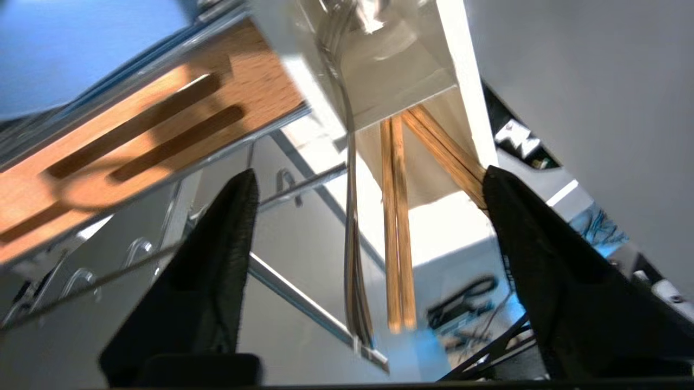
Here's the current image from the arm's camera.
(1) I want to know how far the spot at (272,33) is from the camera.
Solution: 0.15 m.
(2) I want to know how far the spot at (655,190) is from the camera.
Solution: 0.17 m.
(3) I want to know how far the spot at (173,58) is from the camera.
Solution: 0.15 m.
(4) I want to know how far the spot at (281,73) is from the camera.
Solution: 0.16 m.
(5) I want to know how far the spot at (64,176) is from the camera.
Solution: 0.19 m.
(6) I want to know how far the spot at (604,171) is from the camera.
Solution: 0.20 m.
